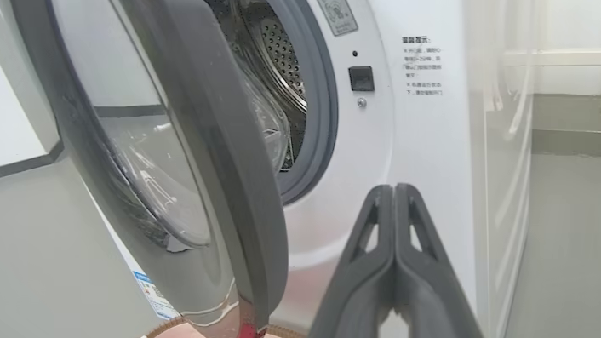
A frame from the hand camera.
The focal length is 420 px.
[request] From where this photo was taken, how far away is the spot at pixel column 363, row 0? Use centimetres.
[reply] Approximately 30.1cm.
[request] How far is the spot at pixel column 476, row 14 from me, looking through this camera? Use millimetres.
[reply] Approximately 276mm.
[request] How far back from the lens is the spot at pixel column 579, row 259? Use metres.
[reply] Approximately 0.639m.
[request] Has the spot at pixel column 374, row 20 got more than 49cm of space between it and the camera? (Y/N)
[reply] N.
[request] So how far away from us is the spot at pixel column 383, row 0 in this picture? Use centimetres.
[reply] Approximately 28.1cm.
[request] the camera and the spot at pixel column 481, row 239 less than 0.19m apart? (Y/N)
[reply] N.
